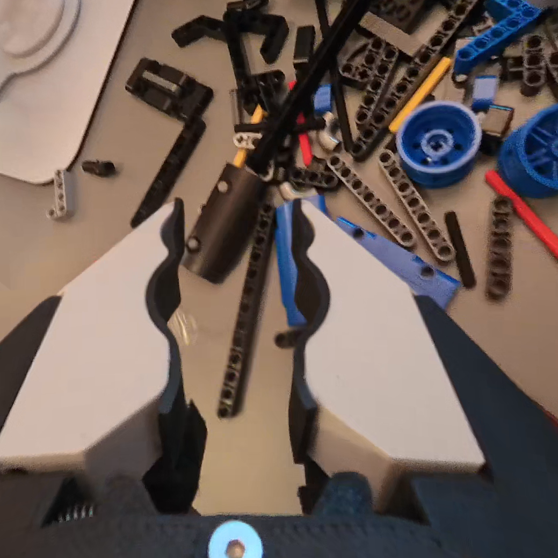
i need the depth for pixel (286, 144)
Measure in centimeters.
The depth is 20.9 cm.
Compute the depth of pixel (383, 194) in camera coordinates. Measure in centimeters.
19.9 cm.
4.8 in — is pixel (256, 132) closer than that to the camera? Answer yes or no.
No
